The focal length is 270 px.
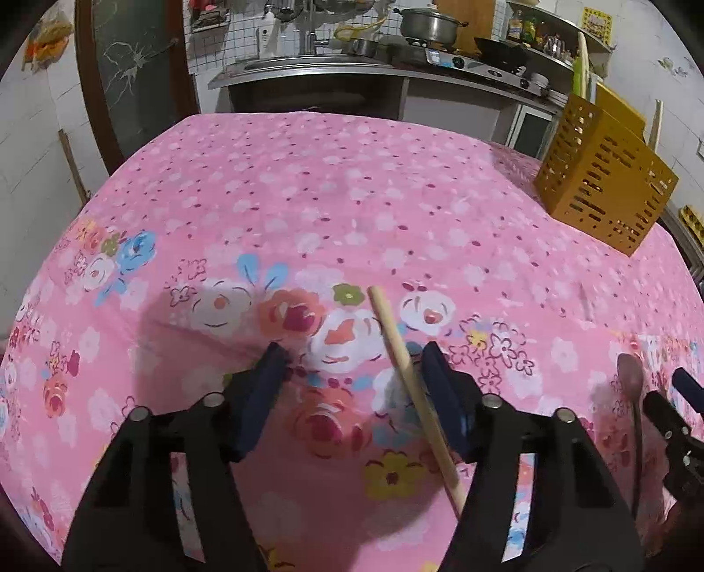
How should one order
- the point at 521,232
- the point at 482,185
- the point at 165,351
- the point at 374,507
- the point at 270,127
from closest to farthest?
1. the point at 374,507
2. the point at 165,351
3. the point at 521,232
4. the point at 482,185
5. the point at 270,127

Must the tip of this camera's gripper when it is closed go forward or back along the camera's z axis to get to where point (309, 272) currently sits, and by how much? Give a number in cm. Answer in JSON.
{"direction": "forward", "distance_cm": 2.0}

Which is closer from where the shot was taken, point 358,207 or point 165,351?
point 165,351

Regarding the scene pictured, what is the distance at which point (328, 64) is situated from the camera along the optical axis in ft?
2.102

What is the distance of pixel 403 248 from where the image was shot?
0.167m

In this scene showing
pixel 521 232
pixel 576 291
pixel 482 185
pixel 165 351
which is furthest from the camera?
pixel 482 185

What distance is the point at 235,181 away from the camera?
8.07 inches

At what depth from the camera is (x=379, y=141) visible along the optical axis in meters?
0.267

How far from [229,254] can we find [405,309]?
0.354 feet

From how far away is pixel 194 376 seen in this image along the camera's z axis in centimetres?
10.7

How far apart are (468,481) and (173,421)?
0.385 feet

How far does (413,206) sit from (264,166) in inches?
5.38

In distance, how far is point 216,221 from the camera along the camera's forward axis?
171 mm

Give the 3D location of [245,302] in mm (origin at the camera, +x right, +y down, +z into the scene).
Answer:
(-56, 11, 135)

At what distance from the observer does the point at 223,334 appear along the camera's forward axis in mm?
122

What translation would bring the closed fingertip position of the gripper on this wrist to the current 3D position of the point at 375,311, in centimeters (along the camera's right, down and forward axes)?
(1.2, -1.9, 0.7)

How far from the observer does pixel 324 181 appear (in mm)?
208

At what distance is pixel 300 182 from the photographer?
20.5cm

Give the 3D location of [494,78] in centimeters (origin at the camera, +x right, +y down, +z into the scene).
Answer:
(59.3, -83.9, 78.0)

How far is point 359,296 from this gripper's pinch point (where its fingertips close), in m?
0.029

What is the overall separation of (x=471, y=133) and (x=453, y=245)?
3.739 feet

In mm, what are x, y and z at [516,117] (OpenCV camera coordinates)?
(742, -736, 897)

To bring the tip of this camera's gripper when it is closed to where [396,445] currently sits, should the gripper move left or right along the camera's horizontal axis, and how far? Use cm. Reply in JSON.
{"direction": "right", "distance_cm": 1.9}

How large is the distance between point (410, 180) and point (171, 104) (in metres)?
1.410

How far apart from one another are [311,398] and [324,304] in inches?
1.93

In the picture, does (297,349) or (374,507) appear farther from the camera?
(297,349)

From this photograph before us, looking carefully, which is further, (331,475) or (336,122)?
(336,122)
